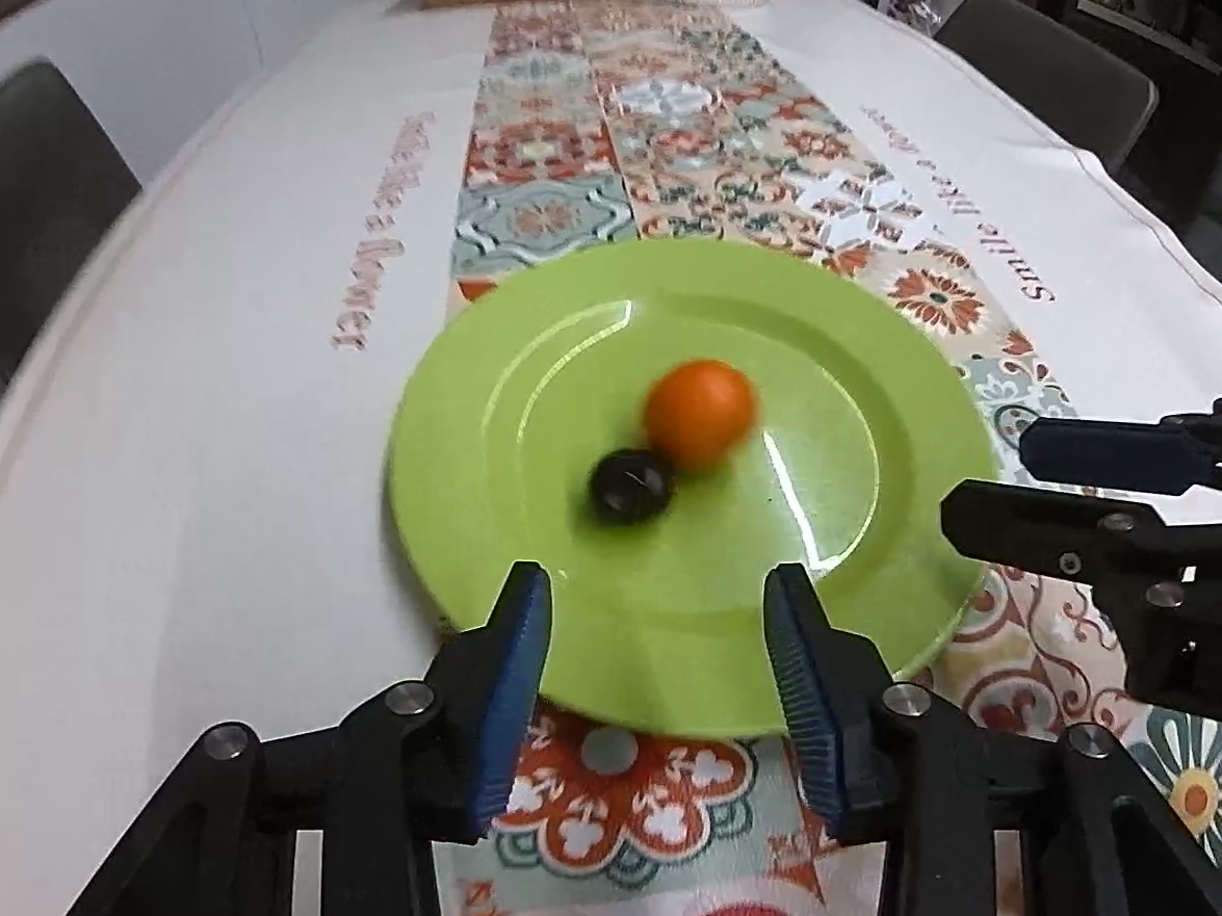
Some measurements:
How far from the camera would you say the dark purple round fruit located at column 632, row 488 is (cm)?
About 19.2 cm
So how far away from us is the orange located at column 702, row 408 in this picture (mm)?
About 203 mm
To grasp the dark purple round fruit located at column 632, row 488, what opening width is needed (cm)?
About 2.6 cm
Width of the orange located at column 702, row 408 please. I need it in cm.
About 3.7 cm
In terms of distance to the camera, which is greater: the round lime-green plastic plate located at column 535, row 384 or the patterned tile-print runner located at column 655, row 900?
The round lime-green plastic plate
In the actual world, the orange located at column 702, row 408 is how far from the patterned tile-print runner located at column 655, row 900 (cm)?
About 14.9 cm
